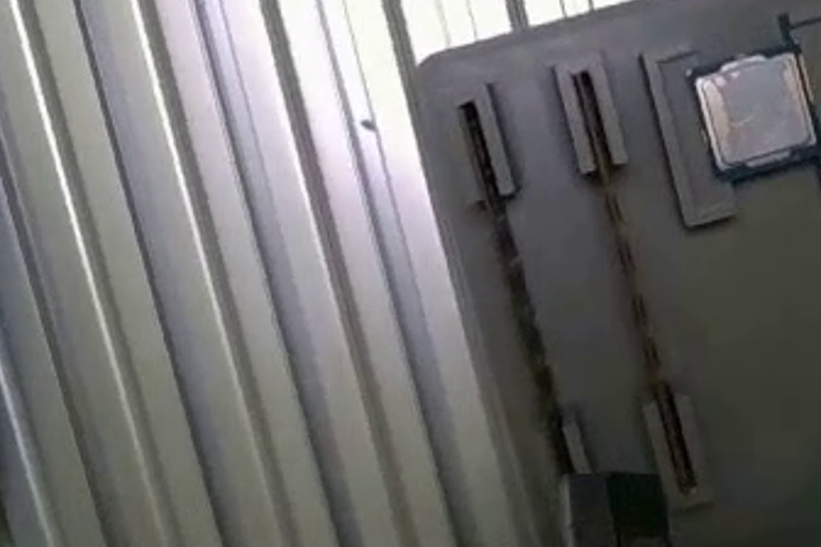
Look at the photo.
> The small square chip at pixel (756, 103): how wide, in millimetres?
approximately 34 millimetres
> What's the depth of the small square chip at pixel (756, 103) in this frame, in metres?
approximately 0.302 metres
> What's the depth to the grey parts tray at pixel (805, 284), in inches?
approximately 12.5 inches
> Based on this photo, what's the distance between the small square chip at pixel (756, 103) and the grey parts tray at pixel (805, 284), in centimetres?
approximately 6.3 centimetres
